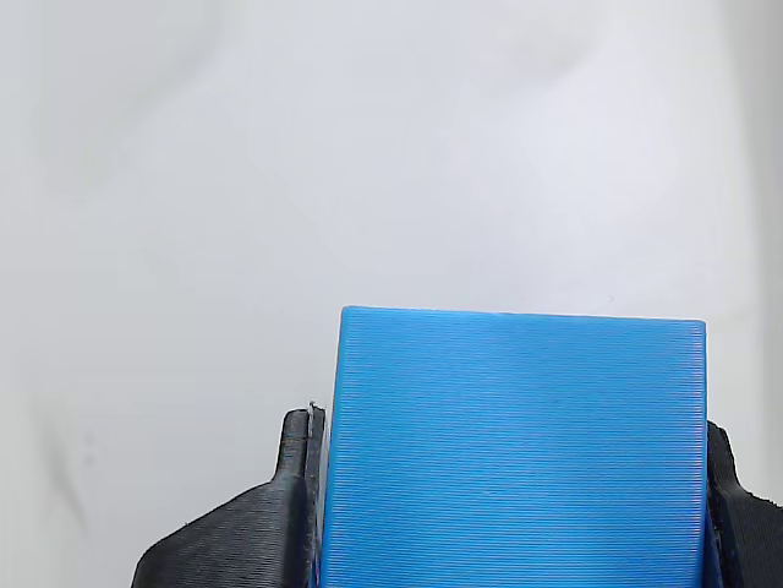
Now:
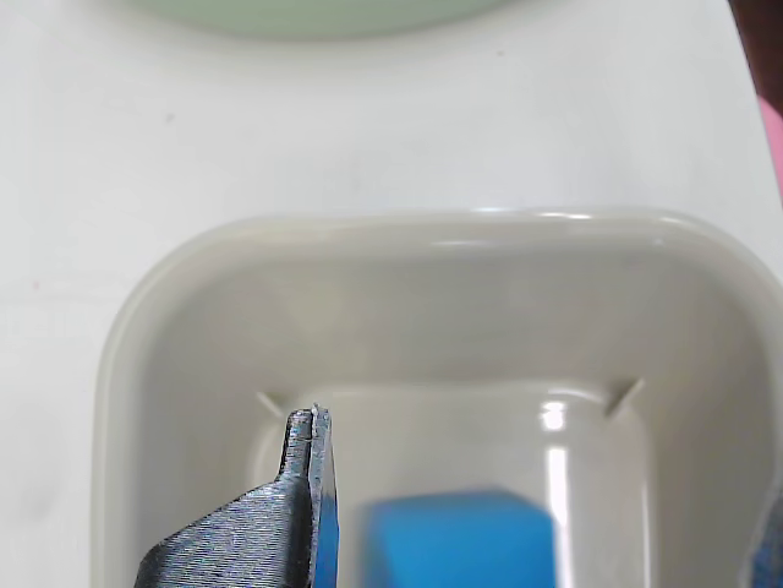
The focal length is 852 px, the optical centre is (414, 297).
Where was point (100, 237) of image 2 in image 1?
out of view
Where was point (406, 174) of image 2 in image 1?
out of view
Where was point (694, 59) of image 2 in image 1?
out of view
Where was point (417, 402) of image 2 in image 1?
out of view
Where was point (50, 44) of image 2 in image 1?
out of view
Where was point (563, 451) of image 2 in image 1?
out of view
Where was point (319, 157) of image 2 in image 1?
out of view
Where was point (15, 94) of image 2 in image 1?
out of view
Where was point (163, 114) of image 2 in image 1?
out of view
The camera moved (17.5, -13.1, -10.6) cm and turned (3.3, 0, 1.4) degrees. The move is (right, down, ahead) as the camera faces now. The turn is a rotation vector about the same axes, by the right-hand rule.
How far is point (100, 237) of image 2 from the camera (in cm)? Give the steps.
Match in image 1: out of view, so can't triangulate
Depth: about 32.3 cm
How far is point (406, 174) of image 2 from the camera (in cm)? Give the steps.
Match in image 1: out of view, so can't triangulate
Depth: about 33.0 cm
